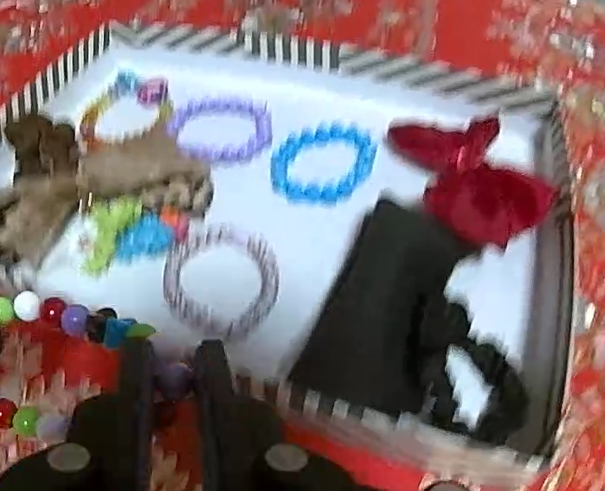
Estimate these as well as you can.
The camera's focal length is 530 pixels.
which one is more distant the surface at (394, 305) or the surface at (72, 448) the surface at (394, 305)
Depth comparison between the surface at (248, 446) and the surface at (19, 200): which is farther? the surface at (19, 200)
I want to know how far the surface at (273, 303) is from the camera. ~0.241 metres
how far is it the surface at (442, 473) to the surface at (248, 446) ~0.129 metres
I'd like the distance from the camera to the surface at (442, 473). ~0.185 metres
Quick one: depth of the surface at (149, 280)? ~0.248 metres
